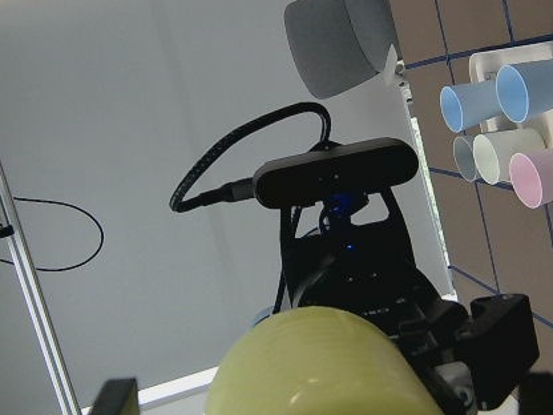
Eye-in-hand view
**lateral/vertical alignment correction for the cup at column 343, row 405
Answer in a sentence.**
0.5 centimetres right and 0.3 centimetres down should do it.

